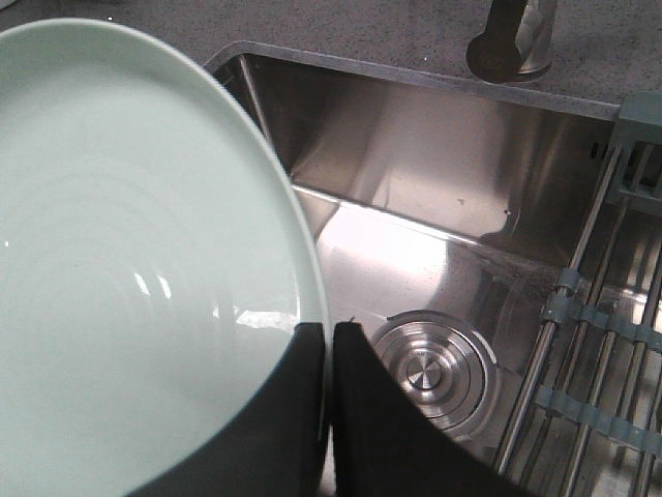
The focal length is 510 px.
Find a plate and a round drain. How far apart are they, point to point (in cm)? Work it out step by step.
Plate: at (136, 281), depth ≈ 15.5 cm
Round drain: at (434, 368), depth ≈ 49.0 cm
Difference in the image plane ≈ 19.5 cm
Depth difference = 49.0 - 15.5 = 33.5 cm
Straight-line distance = √(difference in the image plane² + depth difference²) = √(19.5² + 33.5²) = 38.8 cm
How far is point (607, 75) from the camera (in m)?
0.414
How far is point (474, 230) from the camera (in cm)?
56.5
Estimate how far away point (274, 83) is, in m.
0.559
